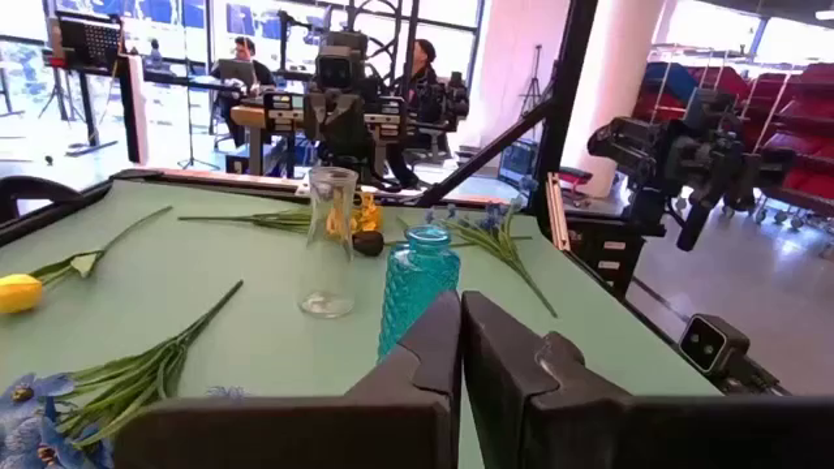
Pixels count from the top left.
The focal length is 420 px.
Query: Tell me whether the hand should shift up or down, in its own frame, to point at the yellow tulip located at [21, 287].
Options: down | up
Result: down
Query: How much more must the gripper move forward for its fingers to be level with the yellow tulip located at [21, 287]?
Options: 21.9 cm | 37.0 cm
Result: 21.9 cm
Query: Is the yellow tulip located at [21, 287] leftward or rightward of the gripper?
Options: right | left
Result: left
